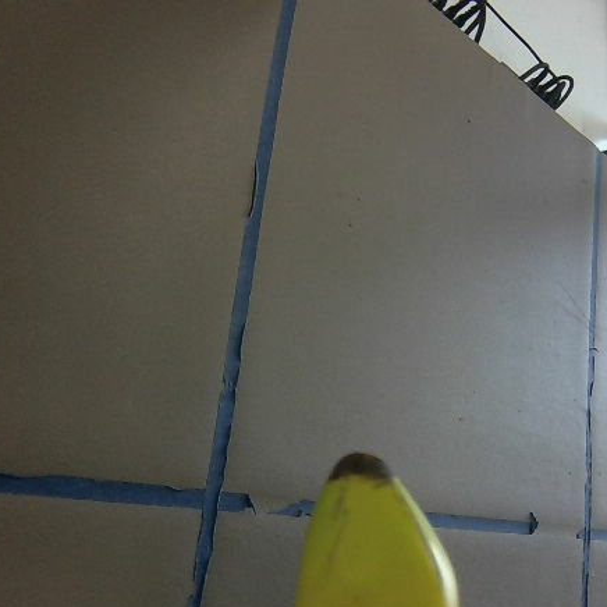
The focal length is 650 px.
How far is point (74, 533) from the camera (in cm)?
29.5
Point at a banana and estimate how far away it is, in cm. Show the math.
Pixel: (376, 590)
Edge pixels: (302, 561), (448, 561)
Size in pixels = 448 − 302 = 146 px
Actual size ≈ 3.0 cm
Distance = focal length × actual size ÷ size in pixels = 650 × 3.0 ÷ 146 = 13.4 cm
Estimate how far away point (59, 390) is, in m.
0.30
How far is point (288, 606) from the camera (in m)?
0.37
